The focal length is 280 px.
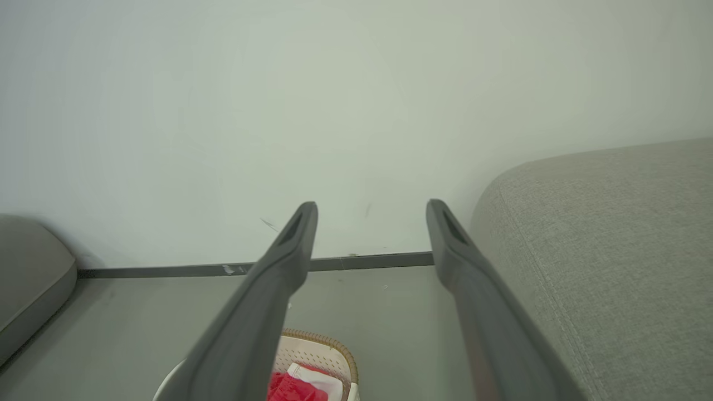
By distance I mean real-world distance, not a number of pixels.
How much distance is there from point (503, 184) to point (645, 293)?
19.8cm

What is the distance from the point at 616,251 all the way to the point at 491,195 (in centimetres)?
16.7

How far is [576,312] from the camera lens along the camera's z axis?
0.683ft

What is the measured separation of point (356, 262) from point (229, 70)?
0.506 meters

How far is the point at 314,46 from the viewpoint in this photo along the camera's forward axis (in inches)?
16.86

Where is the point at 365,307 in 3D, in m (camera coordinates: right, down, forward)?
(0.019, 0.251, 0.625)

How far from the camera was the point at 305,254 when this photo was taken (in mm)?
90

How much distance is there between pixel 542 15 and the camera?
1.183 feet

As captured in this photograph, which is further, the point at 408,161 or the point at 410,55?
the point at 408,161

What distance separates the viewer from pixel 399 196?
574 millimetres

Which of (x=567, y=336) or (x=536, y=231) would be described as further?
(x=536, y=231)

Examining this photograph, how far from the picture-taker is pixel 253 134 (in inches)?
21.12

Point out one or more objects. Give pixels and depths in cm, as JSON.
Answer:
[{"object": "basket", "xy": [317, 347], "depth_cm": 43.3}]

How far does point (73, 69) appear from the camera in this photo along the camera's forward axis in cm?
50.5

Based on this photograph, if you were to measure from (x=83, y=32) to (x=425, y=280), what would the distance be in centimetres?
83.4

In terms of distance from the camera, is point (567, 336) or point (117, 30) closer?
point (567, 336)

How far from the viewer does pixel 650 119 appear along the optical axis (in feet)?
1.348

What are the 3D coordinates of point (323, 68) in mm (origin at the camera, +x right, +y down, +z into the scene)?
(-55, -210, 446)
